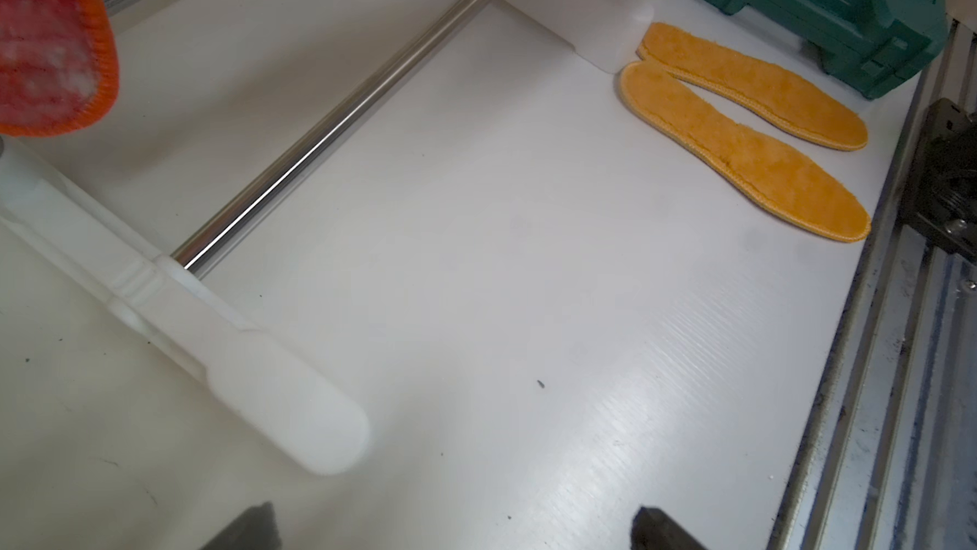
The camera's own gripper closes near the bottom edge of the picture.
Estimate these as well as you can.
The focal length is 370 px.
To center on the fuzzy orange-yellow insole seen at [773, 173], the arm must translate right.
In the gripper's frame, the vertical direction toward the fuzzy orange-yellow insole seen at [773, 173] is up.
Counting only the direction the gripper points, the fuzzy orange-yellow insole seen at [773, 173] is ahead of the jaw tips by 262 millimetres.
